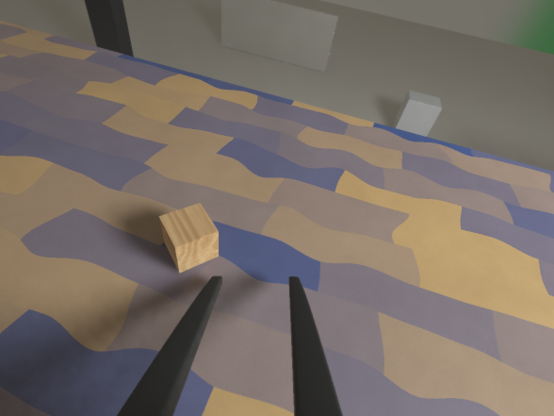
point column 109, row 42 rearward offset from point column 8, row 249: 142 cm
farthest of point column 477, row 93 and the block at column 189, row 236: Point column 477, row 93
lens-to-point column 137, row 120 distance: 25 cm
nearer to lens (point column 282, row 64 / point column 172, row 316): Point column 172, row 316
